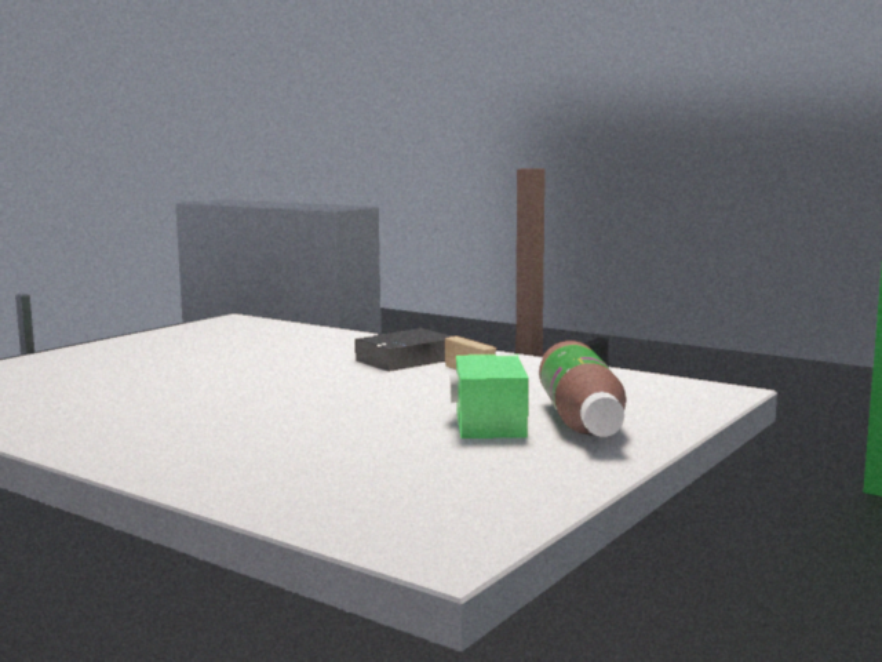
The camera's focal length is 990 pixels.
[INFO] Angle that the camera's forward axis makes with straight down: 79°
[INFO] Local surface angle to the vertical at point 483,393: 0°
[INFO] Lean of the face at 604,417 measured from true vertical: 0°
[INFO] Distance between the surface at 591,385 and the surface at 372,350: 12.3 in
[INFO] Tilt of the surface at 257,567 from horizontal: 90°
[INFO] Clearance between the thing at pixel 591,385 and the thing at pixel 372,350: 6.8 in
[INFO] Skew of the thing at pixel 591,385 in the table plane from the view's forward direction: 3°
